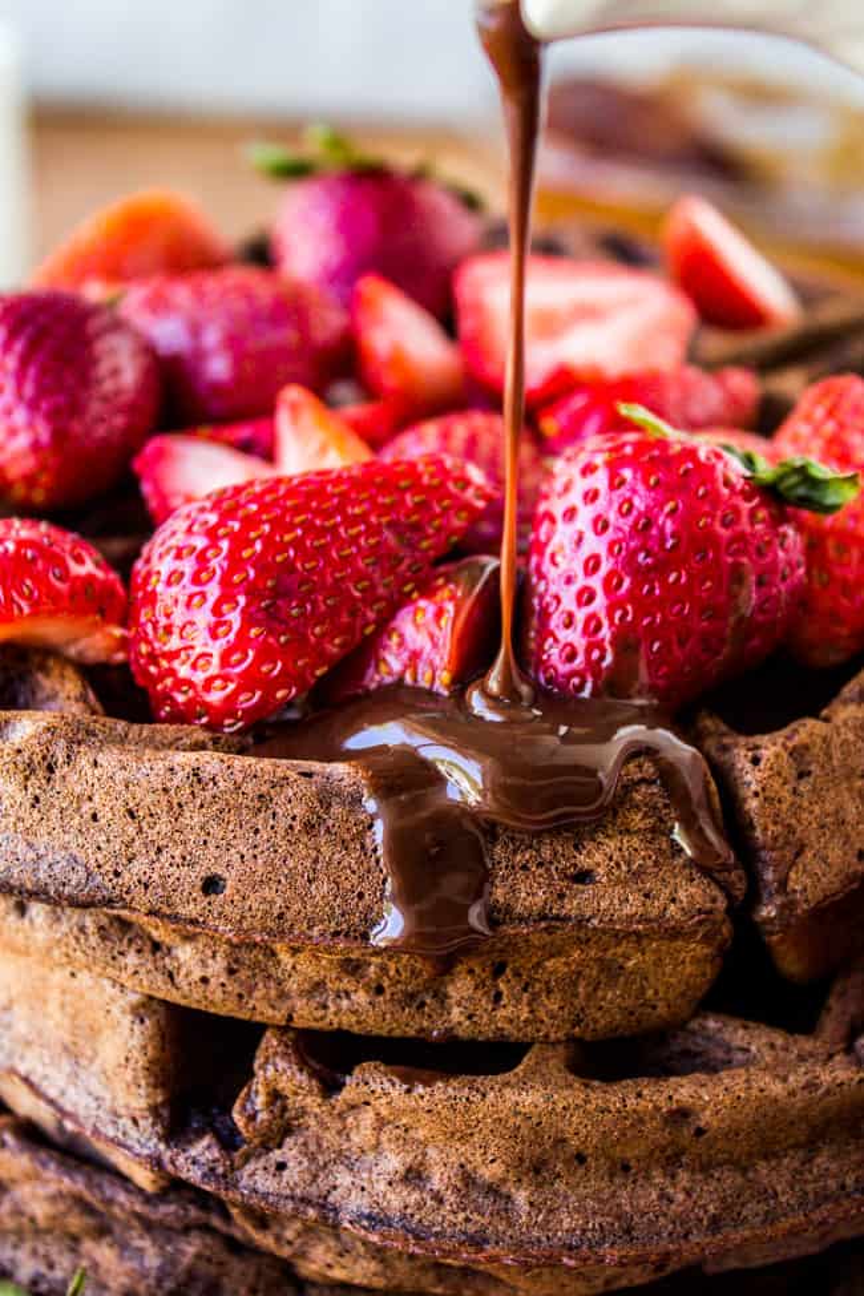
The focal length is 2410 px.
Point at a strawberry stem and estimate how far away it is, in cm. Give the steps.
Position in the image: (340, 160)
Edge pixels: (250, 146), (479, 194)
Span in the image = sqrt((479 - 250)^2 + (194 - 146)^2) = 234 px
Physical span ≈ 3.1 cm
Distance from the camera = focal length * physical span / span in the image = 2410 * 3.1 / 234 = 31.9 cm
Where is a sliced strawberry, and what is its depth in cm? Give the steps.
Position in the image: (286, 581)
Edge pixels: (134, 674), (475, 469)
Span in the image = sqrt((475 - 134)^2 + (674 - 469)^2) = 398 px
Physical span ≈ 3.9 cm
Distance from the camera = focal length * physical span / span in the image = 2410 * 3.9 / 398 = 23.6 cm
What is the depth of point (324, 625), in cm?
23.8
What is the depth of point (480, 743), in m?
0.229
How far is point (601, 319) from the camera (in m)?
0.296
